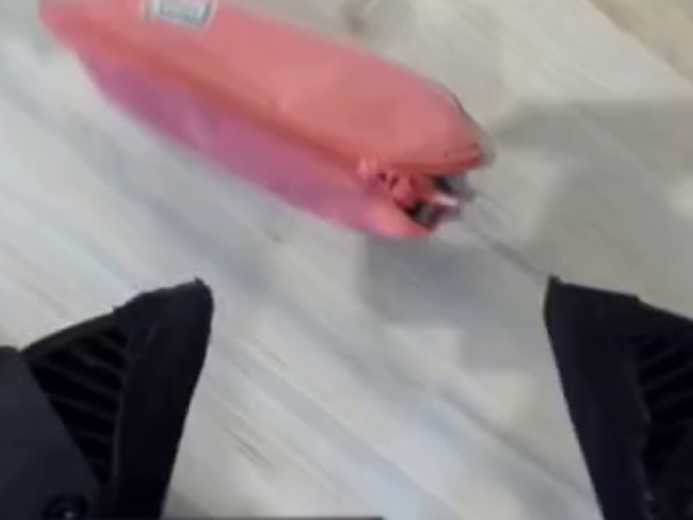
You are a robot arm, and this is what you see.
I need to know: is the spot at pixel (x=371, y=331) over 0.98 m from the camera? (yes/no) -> No.
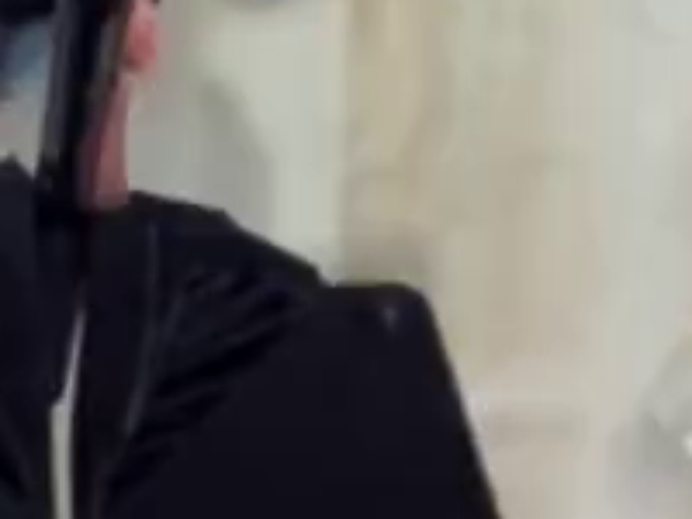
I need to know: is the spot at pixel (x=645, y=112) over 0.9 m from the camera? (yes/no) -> No.
